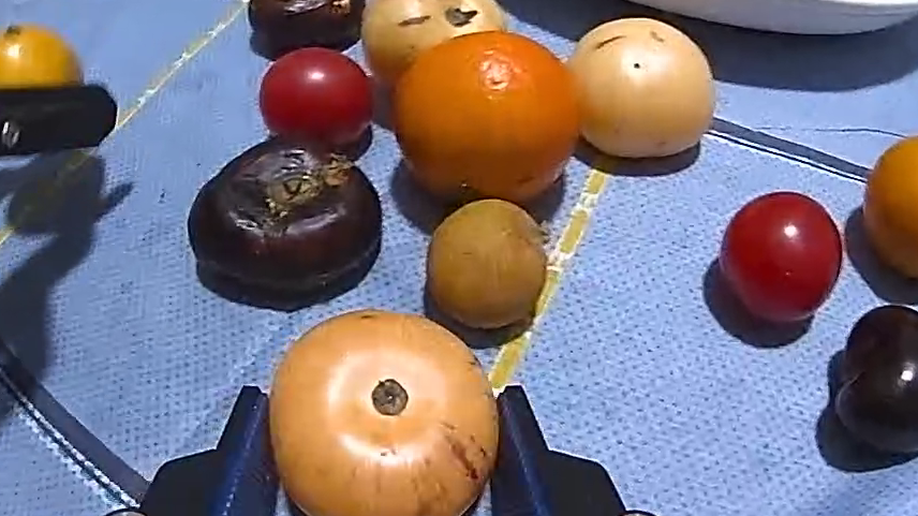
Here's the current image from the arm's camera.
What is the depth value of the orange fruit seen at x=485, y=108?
143 mm
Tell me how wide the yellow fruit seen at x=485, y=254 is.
25 mm
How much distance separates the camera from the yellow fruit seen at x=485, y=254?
136 mm
